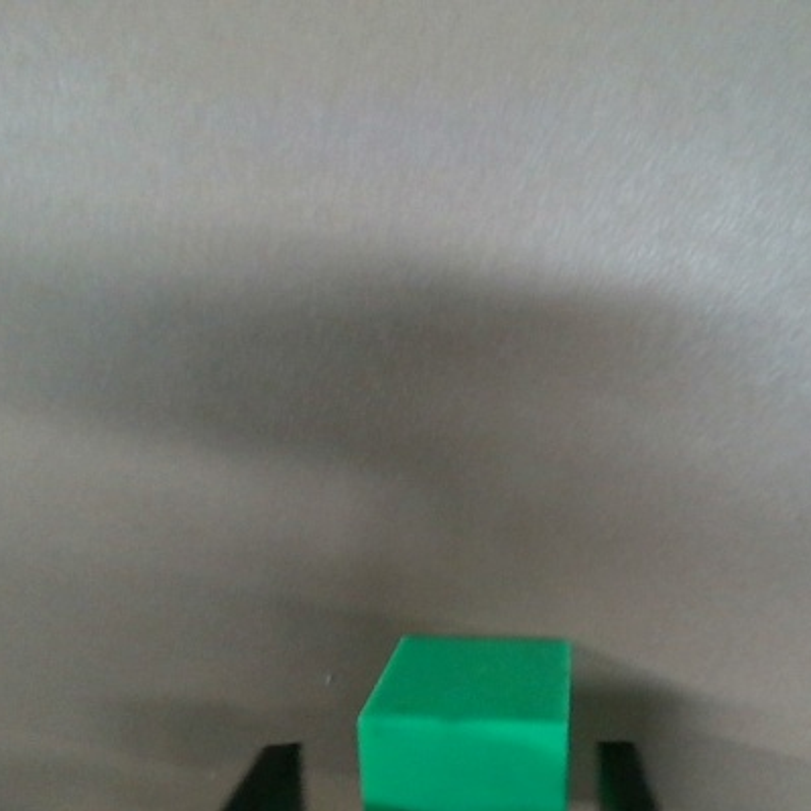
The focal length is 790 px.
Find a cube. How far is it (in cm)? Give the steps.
Pixel: (468, 767)
Endpoints: (357, 767), (569, 773)
Apparent size = sqrt((569 - 357)^2 + (773 - 767)^2) = 212 px
Real size: about 3.4 cm
Distance = focal length * real size / apparent size = 790 * 3.4 / 212 = 12.7 cm
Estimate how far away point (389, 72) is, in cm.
12.9
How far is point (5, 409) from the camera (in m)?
0.15
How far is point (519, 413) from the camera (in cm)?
14.0
